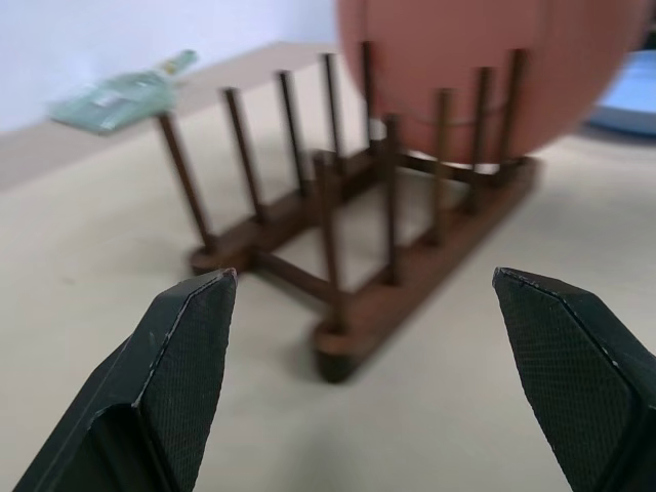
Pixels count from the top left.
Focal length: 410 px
Prompt: Point 480,262 is how far from the camera in metres?
Response: Roughly 0.225 m

Prompt: Is the gap between the camera and point 328,385 smaller than 0.2 m? Reply YES or NO.
Response: YES

Prompt: How much distance separates the camera from point 537,318 in metres?
Response: Roughly 0.084 m

